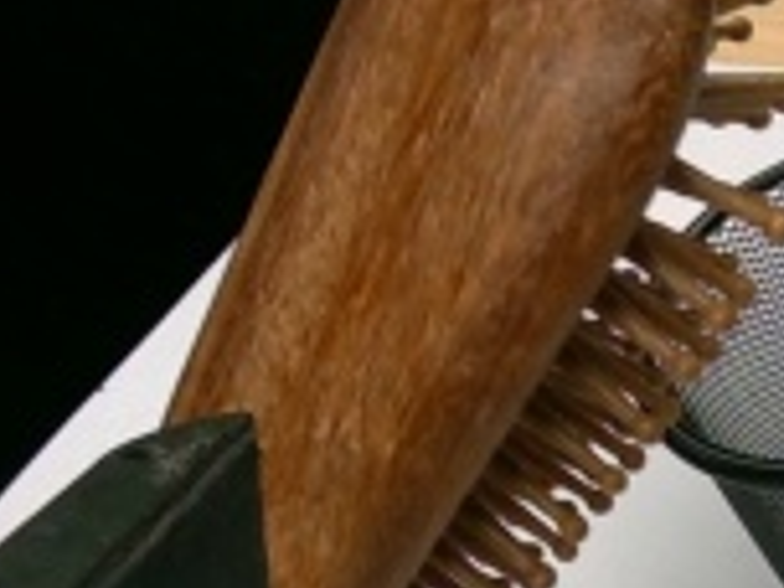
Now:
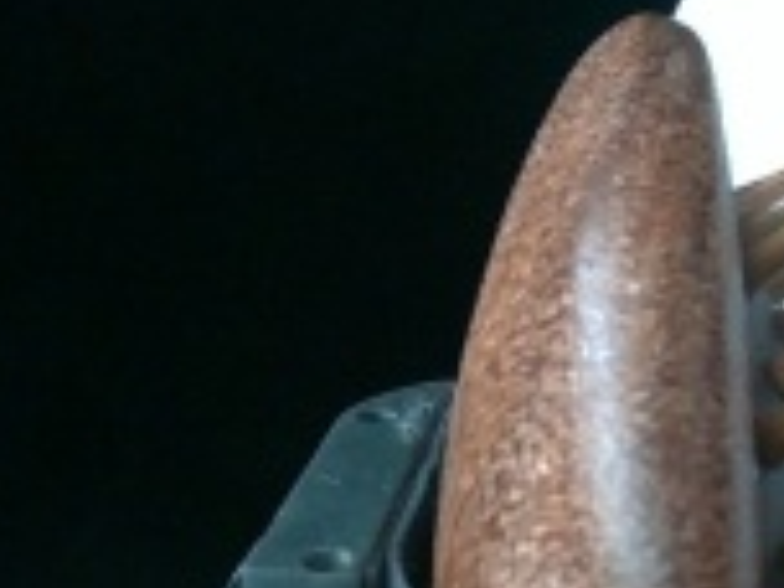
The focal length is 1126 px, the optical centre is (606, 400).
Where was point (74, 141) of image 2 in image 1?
out of view
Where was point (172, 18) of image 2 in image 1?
out of view
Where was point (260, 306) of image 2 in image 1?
out of view
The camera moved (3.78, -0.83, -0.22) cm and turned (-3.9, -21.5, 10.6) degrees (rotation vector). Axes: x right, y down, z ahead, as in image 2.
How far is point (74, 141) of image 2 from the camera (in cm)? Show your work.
Same point in image 1: out of view, so can't triangulate
Depth ≈ 112.3 cm
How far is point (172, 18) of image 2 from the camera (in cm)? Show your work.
Same point in image 1: out of view, so can't triangulate
Depth ≈ 115.1 cm
